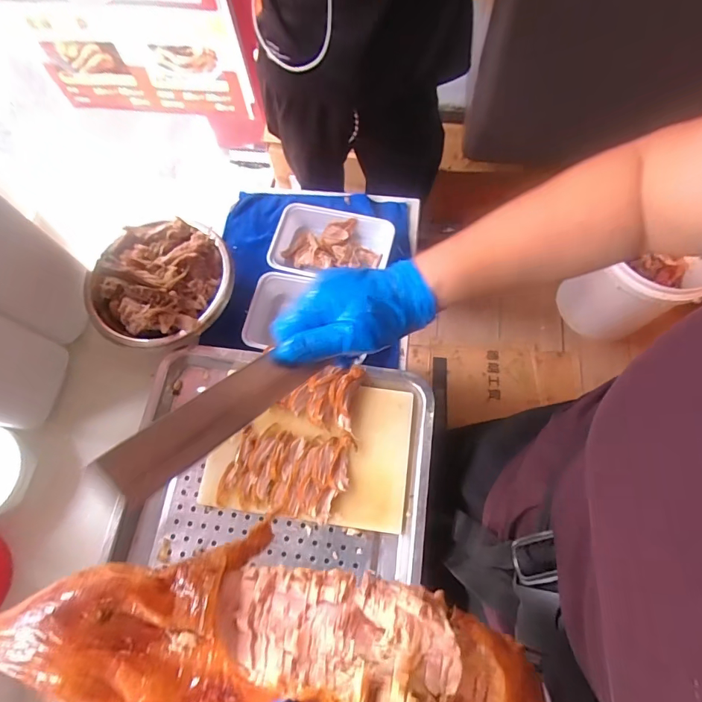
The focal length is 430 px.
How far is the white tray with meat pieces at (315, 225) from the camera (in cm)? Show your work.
Edges: (273, 233), (389, 255)
Actual span ~ 17.1 cm
Apparent span = sqrt((389 - 273)**2 + (255 - 233)**2) = 118 px
Distance from the camera = focal length * actual span / apparent span = 430 * 17.1 / 118 = 62.3 cm
